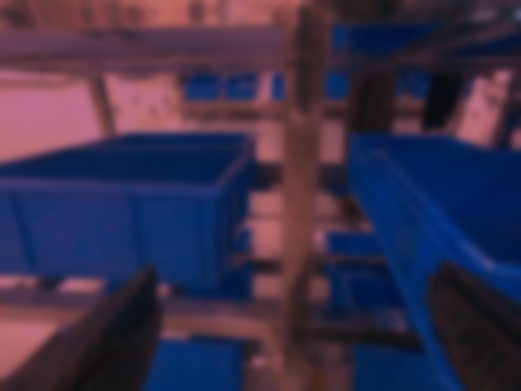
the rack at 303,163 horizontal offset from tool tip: 2.9 centimeters to the right
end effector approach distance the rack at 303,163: 23.8 centimeters
